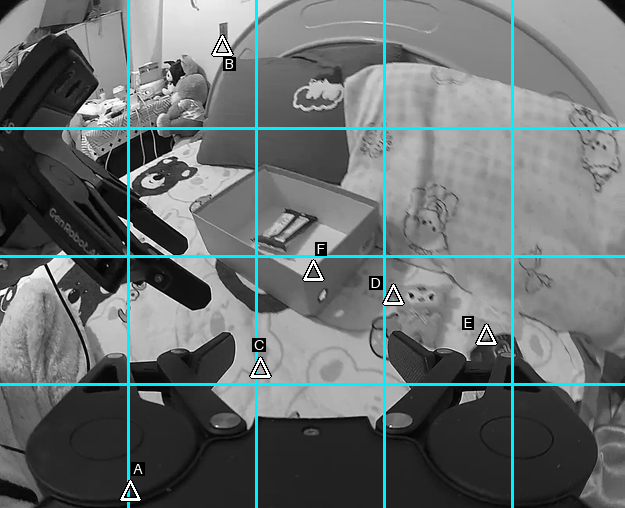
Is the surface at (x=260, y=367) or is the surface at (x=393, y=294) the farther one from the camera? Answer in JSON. {"result": "surface at (x=393, y=294)"}
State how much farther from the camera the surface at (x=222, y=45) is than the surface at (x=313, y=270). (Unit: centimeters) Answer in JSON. {"result_cm": 58.9}
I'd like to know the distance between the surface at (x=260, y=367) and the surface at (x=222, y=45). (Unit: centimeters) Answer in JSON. {"result_cm": 134.0}
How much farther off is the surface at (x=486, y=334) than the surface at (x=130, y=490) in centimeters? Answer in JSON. {"result_cm": 31.4}
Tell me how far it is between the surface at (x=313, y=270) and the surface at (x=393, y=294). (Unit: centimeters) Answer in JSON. {"result_cm": 15.4}
